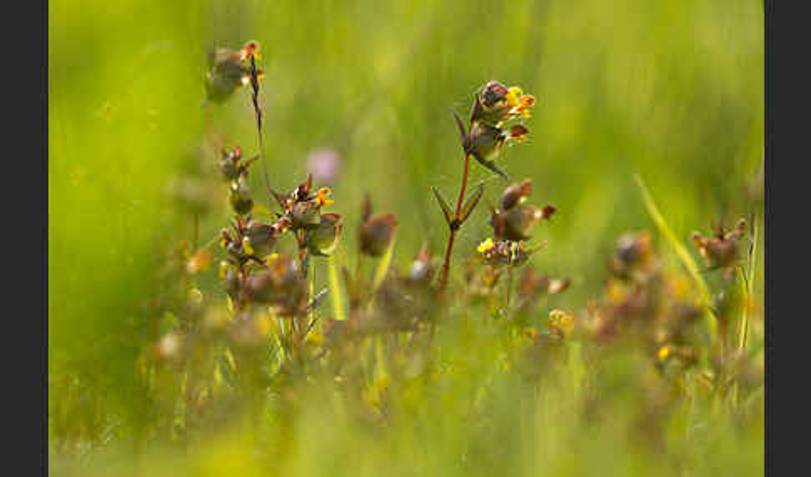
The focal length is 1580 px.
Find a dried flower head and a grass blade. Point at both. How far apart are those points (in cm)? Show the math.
Dried flower head: at (720, 246), depth ≈ 89.6 cm
Grass blade: at (680, 254), depth ≈ 96.6 cm
Offset across the image ≈ 1.2 cm
Depth offset = 96.6 - 89.6 = 7.0 cm
Distance = sqrt(offset across the image^2 + depth offset^2) = sqrt(1.2^2 + 7.0^2) = 7.1 cm
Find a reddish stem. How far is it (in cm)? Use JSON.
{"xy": [454, 229], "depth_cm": 91.4}
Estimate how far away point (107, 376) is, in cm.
81.0
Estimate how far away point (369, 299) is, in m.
0.885
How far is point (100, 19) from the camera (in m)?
0.788
